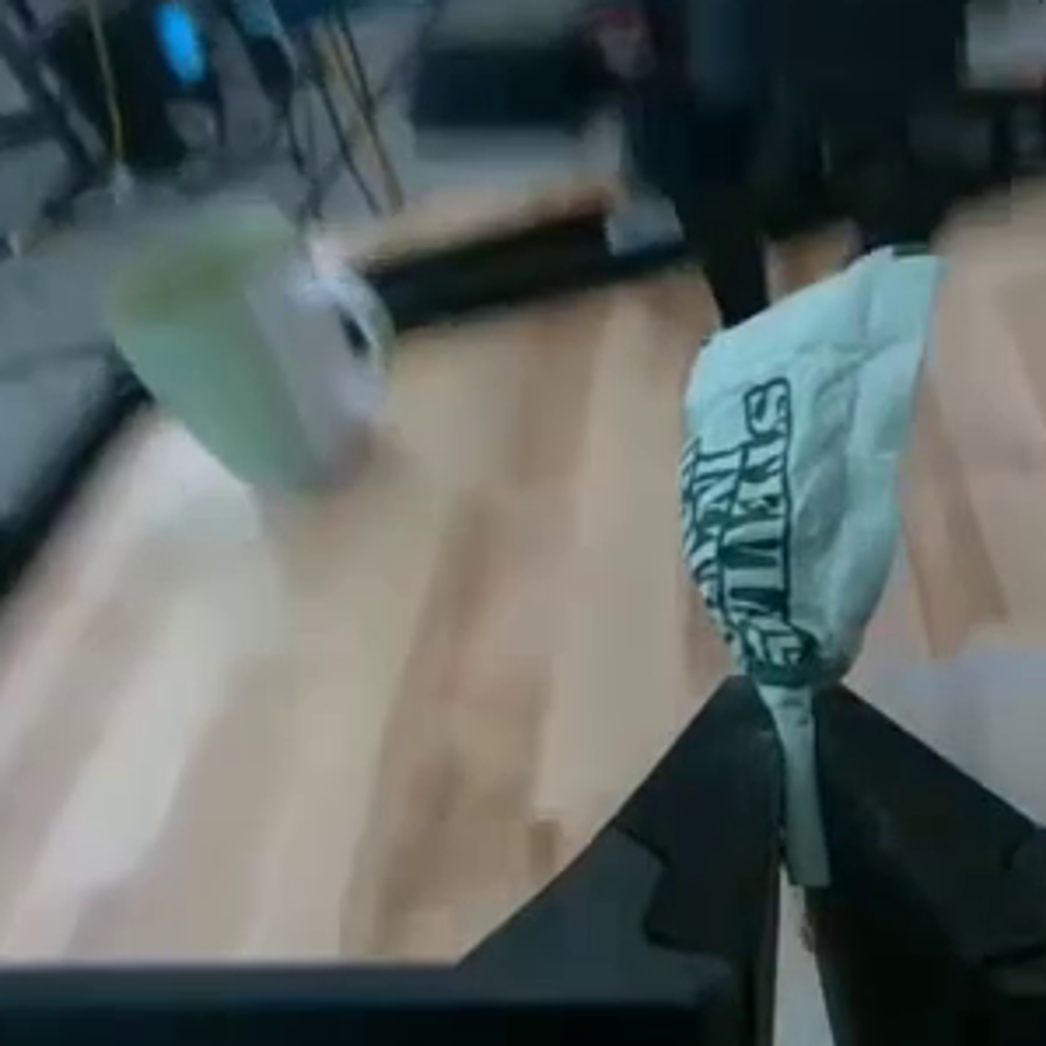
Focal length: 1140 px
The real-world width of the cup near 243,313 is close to 122 mm.
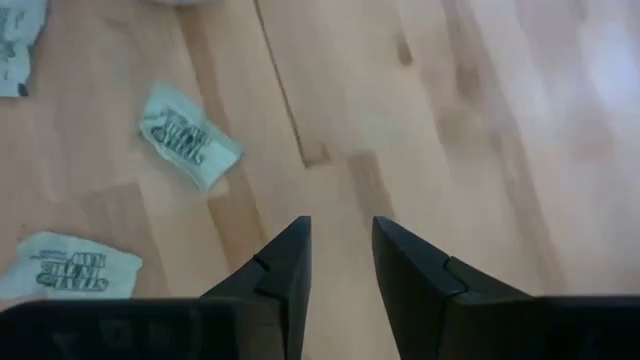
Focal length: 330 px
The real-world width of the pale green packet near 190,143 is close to 32 mm.
